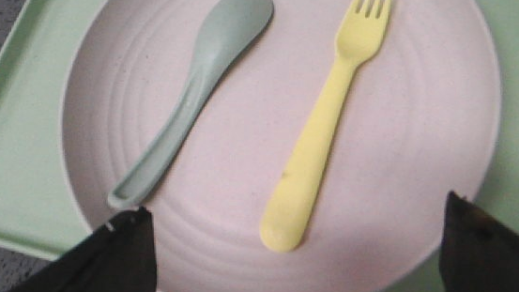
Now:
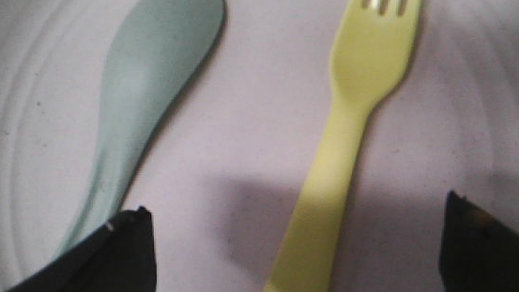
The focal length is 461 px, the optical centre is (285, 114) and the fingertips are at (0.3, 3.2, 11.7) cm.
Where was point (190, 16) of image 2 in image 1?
[253, 10]
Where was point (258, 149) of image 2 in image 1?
[287, 88]
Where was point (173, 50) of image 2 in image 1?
[239, 28]
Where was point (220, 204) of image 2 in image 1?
[261, 118]
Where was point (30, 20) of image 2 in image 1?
[151, 4]
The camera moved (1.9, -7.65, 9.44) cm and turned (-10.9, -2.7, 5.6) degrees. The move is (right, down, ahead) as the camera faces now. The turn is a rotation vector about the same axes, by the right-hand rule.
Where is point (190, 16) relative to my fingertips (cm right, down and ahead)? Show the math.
Same point in image 1: (253, 10)
Lens distortion: small
Without the rotation = (253, 10) rotated by (10.9, 2.7, -5.6) degrees = (258, -84)
Parallax in y = -84 - 16 = -100 px
Pixels from centre = -84 - 114 = -198 px
Depth = (focal length × move down - pixels from centre × move ahead) / parallax = (461 × (-7.65) - (-198) × 9.44) / (-100) = (-3526.65 - (-1869.12)) / (-100) = -1657.53 / (-100) = 16.6 cm
Right of the camera = (x - centre x) × depth / focal length = (190 - 285) × 16.6 / 461 = -3.4 cm
Down from the camera = (y - centre y) × depth / focal length = (16 - 114) × 16.6 / 461 = -3.5 cm
Offset = (right, down, depth) - fingertips = (-3.4, -3.5, 16.6) - (0.3, 3.2, 11.7) = (-3.7, -6.7, 4.9) cm
If I closed now, would that point be between the fingertips? no
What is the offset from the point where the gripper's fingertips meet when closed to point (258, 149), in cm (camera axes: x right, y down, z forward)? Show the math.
Same point in image 1: (287, 88)
Lens distortion: small
Without the rotation = (287, 88) rotated by (10.9, 2.7, -5.6) degrees = (302, -3)
Parallax in y = -3 - 149 = -152 px
Pixels from centre = -3 - 114 = -117 px
Depth = (focal length × move down - pixels from centre × move ahead) / parallax = (461 × (-7.65) - (-117) × 9.44) / (-152) = (-3526.65 - (-1104.48)) / (-152) = -2422.17 / (-152) = 15.9 cm
Right of the camera = (x - centre x) × depth / focal length = (258 - 285) × 15.9 / 461 = -0.9 cm
Down from the camera = (y - centre y) × depth / focal length = (149 - 114) × 15.9 / 461 = 1.2 cm
Offset = (right, down, depth) - fingertips = (-0.9, 1.2, 15.9) - (0.3, 3.2, 11.7) = (-1.2, -2.0, 4.2) cm
If I closed now, would that point be between the fingertips? no
